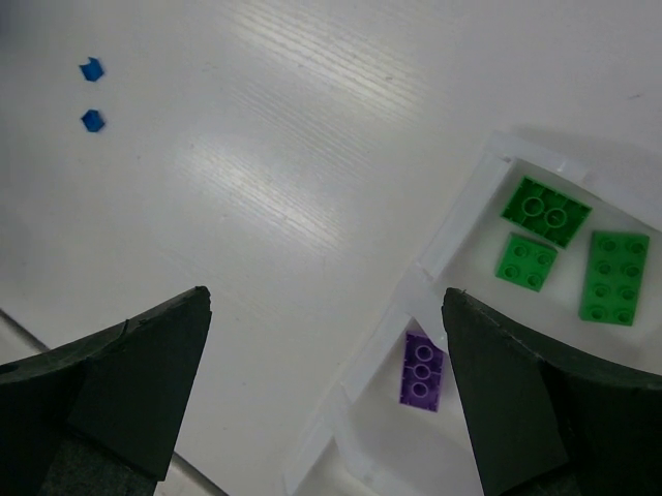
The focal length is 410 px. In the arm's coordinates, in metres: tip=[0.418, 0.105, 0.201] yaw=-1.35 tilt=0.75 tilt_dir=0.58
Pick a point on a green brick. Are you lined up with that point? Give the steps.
Green brick: pixel (541, 209)
Going straight down, the gripper lands at: (406, 227)
Gap right in the image ≈ 0.092 m
Gap up in the image ≈ 0.019 m
Image right, in the arm's axes = (cos(yaw), sin(yaw)) = (cos(-1.35), sin(-1.35)) = (0.219, -0.976)
Image up, in the arm's axes = (-sin(yaw), cos(yaw)) = (0.976, 0.219)
Move = gap right × image right + gap up × image up = 0.092 × (0.219, -0.976) + 0.019 × (0.976, 0.219) = (0.039, -0.086) m
Goal = tip + move = (0.418, 0.105) + (0.039, -0.086) = (0.457, 0.019) m
Length of the move = √(0.039² + (-0.086)²) = 0.094 m
Lined up (within 0.02 m)? 0.094 ≥ 0.02, so no
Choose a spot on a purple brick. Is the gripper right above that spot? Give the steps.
Purple brick: pixel (424, 359)
Going straight down, the gripper lands at: (406, 227)
Gap right in the image ≈ 0.020 m
Gap up in the image ≈ -0.099 m
Image right, in the arm's axes = (cos(yaw), sin(yaw)) = (cos(-1.35), sin(-1.35)) = (0.219, -0.976)
Image up, in the arm's axes = (-sin(yaw), cos(yaw)) = (0.976, 0.219)
Move = gap right × image right + gap up × image up = 0.020 × (0.219, -0.976) + (-0.099) × (0.976, 0.219) = (-0.092, -0.041) m
Goal = tip + move = (0.418, 0.105) + (-0.092, -0.041) = (0.326, 0.064) m
Length of the move = √((-0.092)² + (-0.041)²) = 0.101 m
Lined up (within 0.02 m)? 0.101 ≥ 0.02, so no
